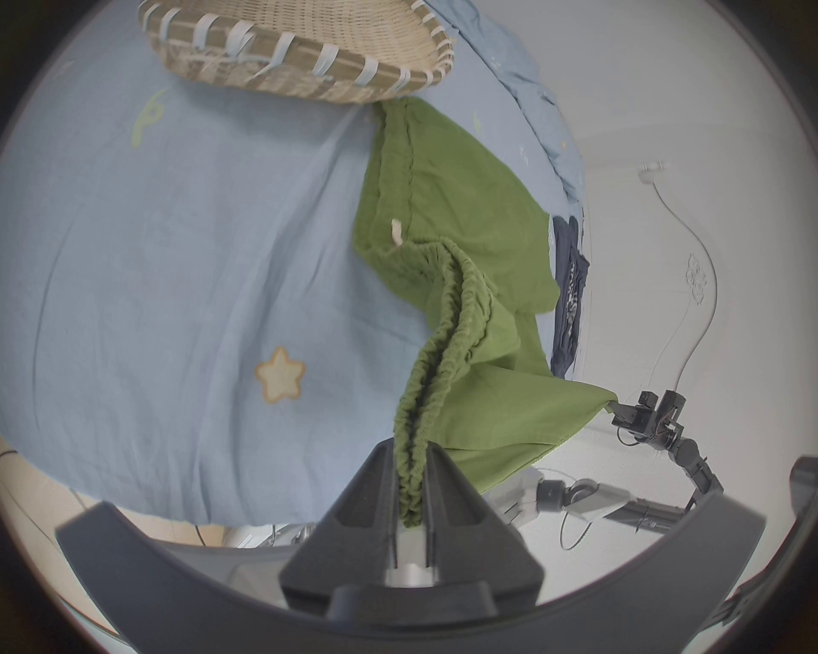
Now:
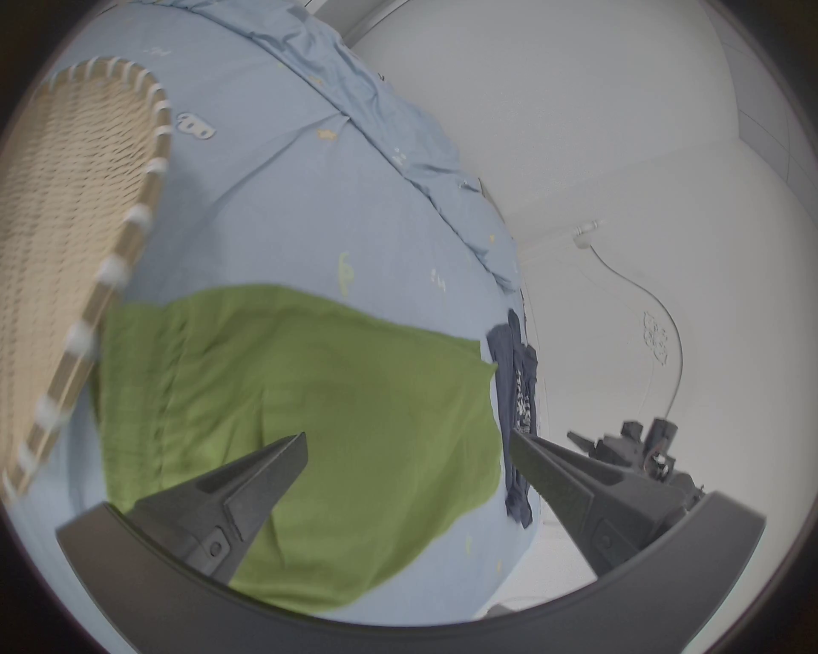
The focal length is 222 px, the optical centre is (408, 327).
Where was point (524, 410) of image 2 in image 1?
[573, 301]
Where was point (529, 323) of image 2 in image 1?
[586, 240]
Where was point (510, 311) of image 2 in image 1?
[572, 217]
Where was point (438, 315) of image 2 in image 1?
[524, 177]
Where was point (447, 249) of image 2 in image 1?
[529, 141]
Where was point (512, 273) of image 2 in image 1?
[577, 183]
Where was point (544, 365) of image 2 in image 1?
[593, 278]
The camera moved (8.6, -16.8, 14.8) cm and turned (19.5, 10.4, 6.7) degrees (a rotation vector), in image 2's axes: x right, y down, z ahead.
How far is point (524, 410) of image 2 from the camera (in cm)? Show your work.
Same point in image 1: (573, 301)
Lens distortion: too large to triangulate
Depth by eye ≈ 61.1 cm
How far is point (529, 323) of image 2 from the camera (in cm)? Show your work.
Same point in image 1: (586, 240)
Lens distortion: too large to triangulate
Depth by eye ≈ 100.9 cm
